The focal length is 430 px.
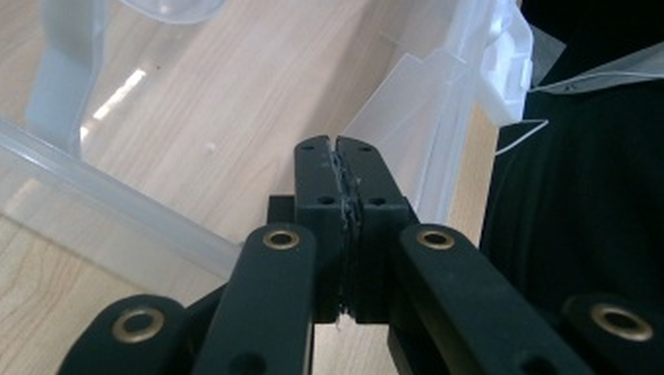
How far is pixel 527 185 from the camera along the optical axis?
310mm

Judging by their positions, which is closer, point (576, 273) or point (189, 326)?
point (189, 326)

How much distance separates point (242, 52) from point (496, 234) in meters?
0.203

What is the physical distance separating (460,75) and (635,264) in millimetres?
176

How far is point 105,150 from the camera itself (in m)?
0.187

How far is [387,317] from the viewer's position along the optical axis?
3.53 inches

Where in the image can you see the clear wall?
(61, 189)

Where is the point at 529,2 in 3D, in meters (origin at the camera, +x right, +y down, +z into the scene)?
(0.231, -0.218, 0.513)

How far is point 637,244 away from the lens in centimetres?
25.5

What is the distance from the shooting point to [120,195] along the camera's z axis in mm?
86

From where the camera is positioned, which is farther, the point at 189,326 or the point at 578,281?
the point at 578,281

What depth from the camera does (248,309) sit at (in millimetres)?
60

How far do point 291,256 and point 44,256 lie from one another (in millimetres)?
141

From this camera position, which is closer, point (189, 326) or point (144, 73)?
point (189, 326)

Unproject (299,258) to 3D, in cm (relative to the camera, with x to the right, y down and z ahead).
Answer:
(-0.6, 1.2, 7.3)

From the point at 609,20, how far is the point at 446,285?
498mm

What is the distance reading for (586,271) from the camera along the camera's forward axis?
0.850 ft

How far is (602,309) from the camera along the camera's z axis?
63mm
